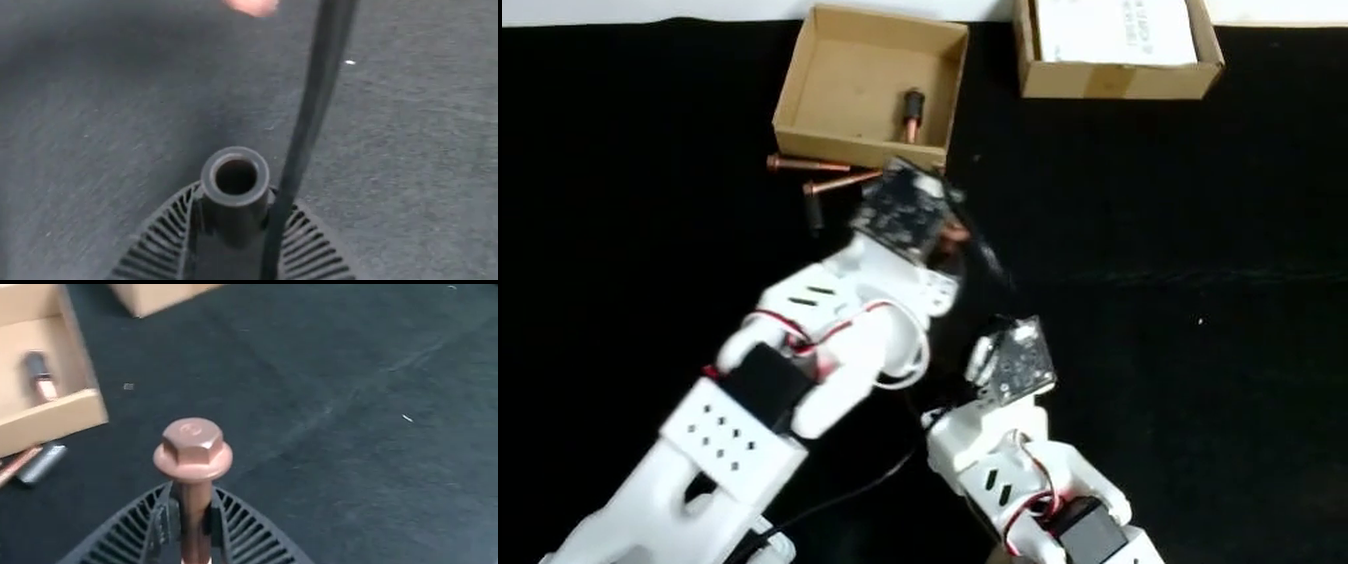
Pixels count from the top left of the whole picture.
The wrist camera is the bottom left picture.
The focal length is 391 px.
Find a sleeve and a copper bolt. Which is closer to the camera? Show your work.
Sleeve: pixel (46, 461), depth: about 27.3 cm
Copper bolt: pixel (193, 455), depth: about 10.9 cm
Comparison: 10.9 < 27.3
Closer to the camera: copper bolt
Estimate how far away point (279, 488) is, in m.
0.293
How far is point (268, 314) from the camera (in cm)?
37.6
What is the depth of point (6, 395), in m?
0.304
